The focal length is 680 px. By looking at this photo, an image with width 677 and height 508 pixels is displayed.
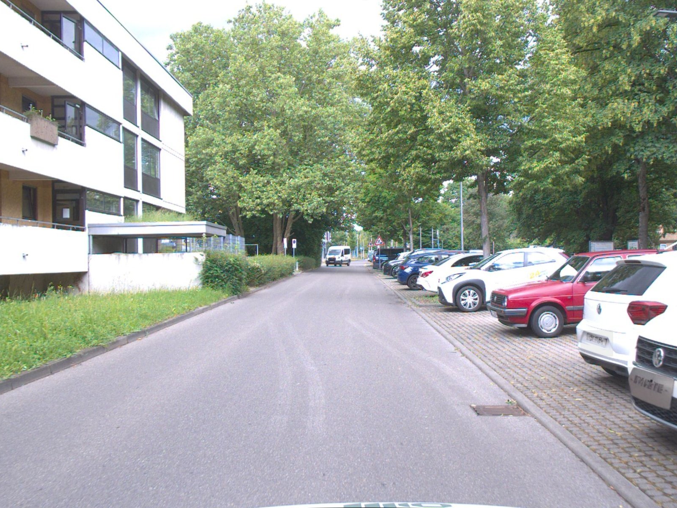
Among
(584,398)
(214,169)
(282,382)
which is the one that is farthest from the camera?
(214,169)

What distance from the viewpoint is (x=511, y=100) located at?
18618 millimetres

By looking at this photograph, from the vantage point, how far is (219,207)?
59557 millimetres

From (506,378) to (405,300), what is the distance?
14665 mm

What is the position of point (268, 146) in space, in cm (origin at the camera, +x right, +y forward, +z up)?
(-541, 5313, 791)

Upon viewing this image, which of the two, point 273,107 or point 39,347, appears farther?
point 273,107

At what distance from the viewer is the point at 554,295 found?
1182 cm

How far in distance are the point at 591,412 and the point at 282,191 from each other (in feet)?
156

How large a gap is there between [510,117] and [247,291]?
38.4 ft

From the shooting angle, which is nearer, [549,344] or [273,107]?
[549,344]

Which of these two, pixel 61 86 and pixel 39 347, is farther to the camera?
pixel 61 86

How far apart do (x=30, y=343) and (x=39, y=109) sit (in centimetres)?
1607

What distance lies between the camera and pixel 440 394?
7.66 metres

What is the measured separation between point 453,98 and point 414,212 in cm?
3085

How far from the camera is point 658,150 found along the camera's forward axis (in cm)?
2281

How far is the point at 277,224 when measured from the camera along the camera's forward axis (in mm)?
60743

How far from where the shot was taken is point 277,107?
54.0 metres

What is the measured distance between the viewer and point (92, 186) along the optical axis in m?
23.7

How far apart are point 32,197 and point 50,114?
274 cm

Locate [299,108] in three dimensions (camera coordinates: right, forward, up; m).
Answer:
(-2.97, 52.14, 10.59)

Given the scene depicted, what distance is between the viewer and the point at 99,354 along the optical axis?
34.4 feet

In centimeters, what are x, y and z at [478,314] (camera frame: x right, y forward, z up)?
(342, 1661, -140)

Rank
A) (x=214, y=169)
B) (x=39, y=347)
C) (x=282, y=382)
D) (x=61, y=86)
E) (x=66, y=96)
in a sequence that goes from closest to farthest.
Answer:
1. (x=282, y=382)
2. (x=39, y=347)
3. (x=61, y=86)
4. (x=66, y=96)
5. (x=214, y=169)
